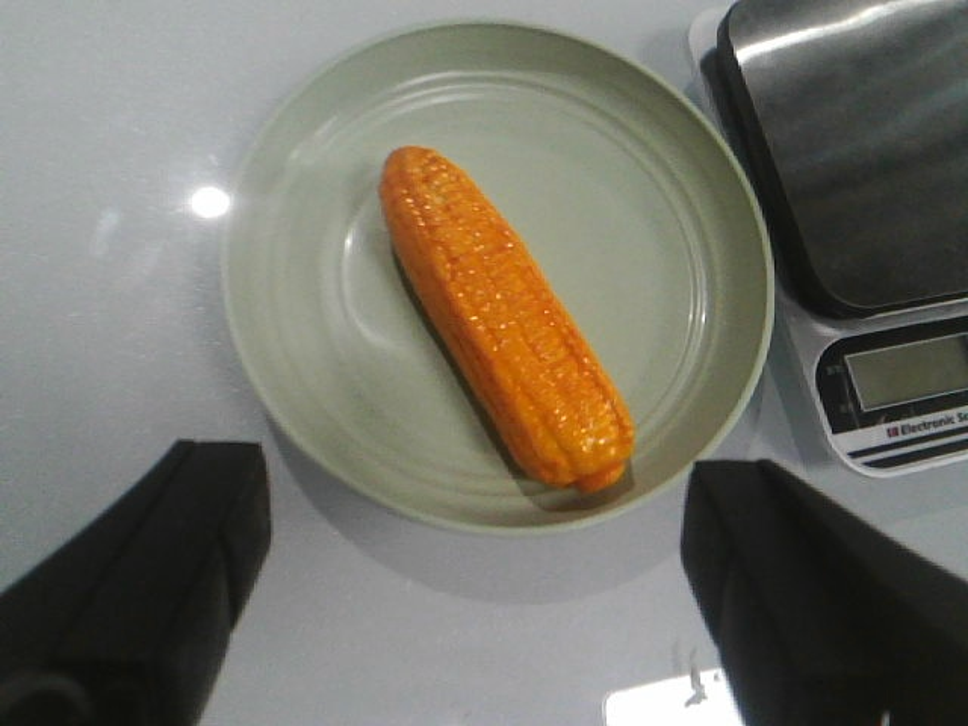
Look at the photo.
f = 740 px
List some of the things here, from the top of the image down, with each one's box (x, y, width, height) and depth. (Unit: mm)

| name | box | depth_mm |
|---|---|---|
| electronic kitchen scale | [690, 0, 278, 476] | 295 |
| green plate | [224, 23, 549, 511] | 303 |
| orange toy corn | [380, 147, 254, 345] | 240 |

